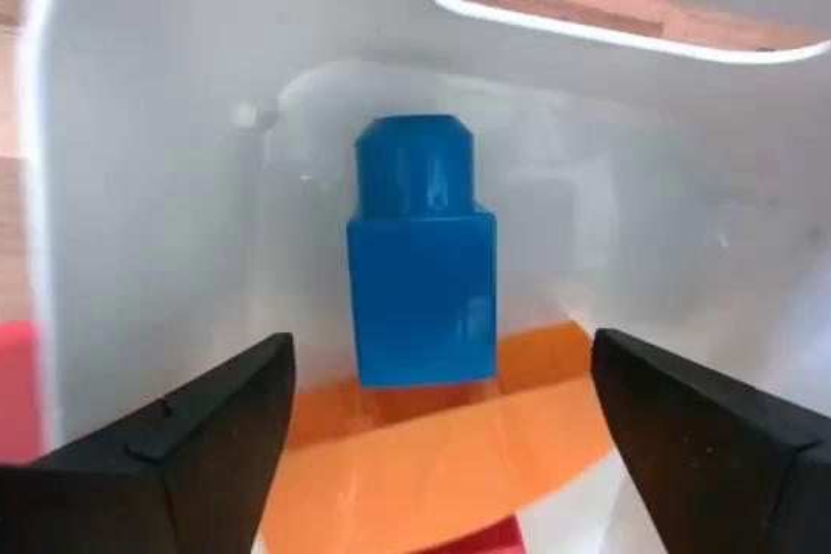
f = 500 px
Looking through the gripper camera, what's the vertical distance between the gripper's aim line and the blue brick? Use millimeters. Roughly is fine.
15 mm up
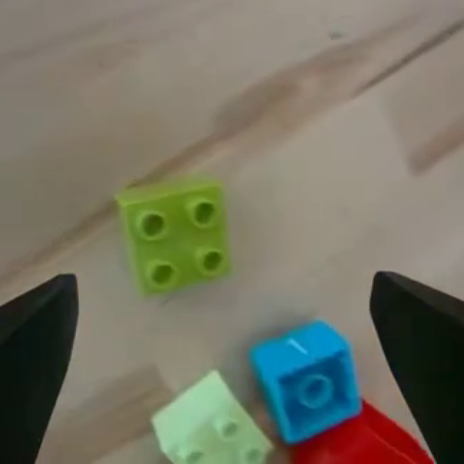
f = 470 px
Looking through the gripper camera, what's the vertical distance between the gripper's aim line and the small blue brick seen at x=304, y=377?
1: 60 mm up 2: 60 mm down
2
